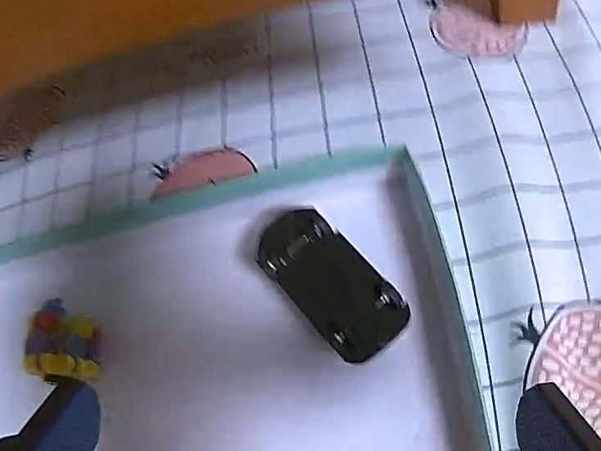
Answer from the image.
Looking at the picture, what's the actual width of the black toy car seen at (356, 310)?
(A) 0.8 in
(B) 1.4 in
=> B
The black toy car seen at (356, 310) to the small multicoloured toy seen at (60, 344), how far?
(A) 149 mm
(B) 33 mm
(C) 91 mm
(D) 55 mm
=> A
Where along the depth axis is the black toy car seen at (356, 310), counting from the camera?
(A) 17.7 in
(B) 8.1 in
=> B
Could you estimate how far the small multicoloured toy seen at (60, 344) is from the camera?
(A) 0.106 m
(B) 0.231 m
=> B
